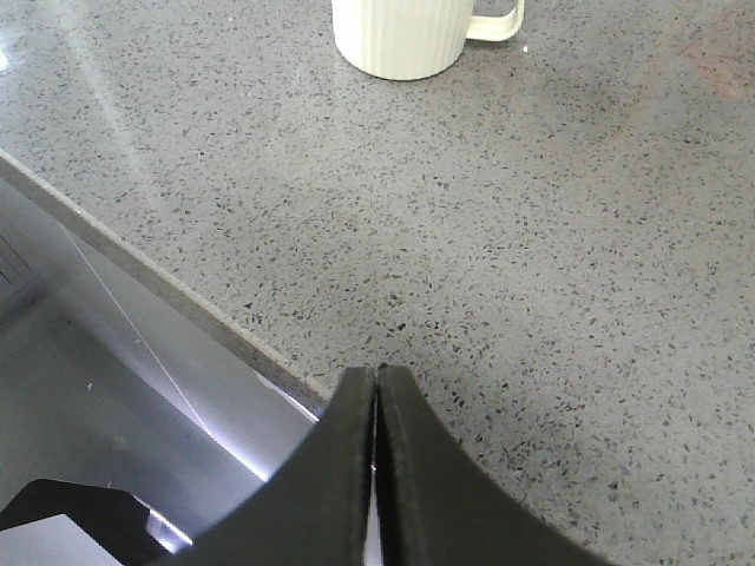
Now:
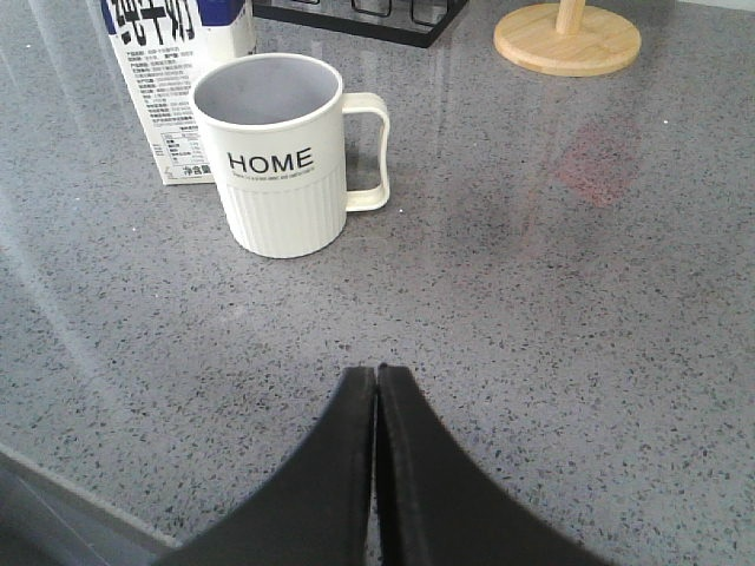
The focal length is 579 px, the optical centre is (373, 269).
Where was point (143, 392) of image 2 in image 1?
[229, 189]
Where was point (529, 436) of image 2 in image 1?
[630, 311]
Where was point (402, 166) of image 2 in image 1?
[535, 0]
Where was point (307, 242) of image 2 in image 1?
[417, 66]
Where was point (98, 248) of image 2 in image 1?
[191, 32]
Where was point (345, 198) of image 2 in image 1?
[468, 23]
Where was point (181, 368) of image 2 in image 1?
[269, 173]
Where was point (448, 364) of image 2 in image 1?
[554, 224]
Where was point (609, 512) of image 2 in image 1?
[703, 401]
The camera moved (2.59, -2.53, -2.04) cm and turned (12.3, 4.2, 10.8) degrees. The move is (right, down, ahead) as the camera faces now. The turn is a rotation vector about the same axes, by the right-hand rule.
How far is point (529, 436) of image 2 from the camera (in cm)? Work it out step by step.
Same point in image 1: (630, 311)
Lens distortion: small
Corrected for the turn = (630, 311) rotated by (-12.3, -4.2, -10.8) degrees = (603, 390)
Disparity in x = 603 - 529 = 74 px
Pixels from centre = 603 - 373 = 230 px
Depth = (focal length · move right - pixels from centre · move ahead) / disparity = (579 · 2.59 - 230 · (-2.04)) / 74 = (1499.61 - (-469.2)) / 74 = 1968.81 / 74 = 26.6 cm
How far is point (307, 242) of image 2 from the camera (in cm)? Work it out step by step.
Same point in image 1: (417, 66)
Lens distortion: small
Corrected for the turn = (417, 66) rotated by (-12.3, -4.2, -10.8) degrees = (348, 197)
Disparity in y = 197 - 242 = -45 px
Pixels from centre = 197 - 269 = -72 px
Depth = (focal length · move down - pixels from centre · move ahead) / disparity = (579 · (-2.53) - (-72) · (-2.04)) / (-45) = (-1464.87 - 146.88) / (-45) = -1611.75 / (-45) = 35.8 cm
